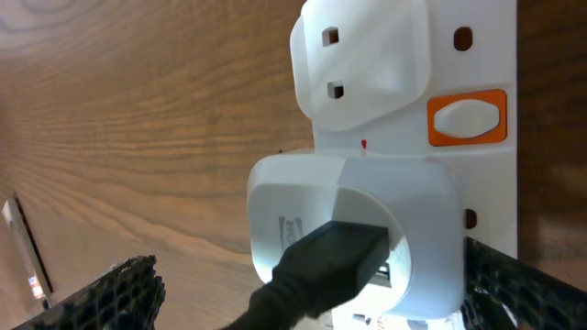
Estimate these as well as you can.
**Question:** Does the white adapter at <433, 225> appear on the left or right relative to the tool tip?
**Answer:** right

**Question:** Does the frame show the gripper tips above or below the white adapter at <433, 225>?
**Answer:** below

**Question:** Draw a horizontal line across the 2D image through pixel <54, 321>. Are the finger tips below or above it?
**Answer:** above

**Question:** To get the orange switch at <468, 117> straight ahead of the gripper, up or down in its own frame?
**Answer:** up

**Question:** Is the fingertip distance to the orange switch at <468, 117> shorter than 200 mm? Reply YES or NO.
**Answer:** YES

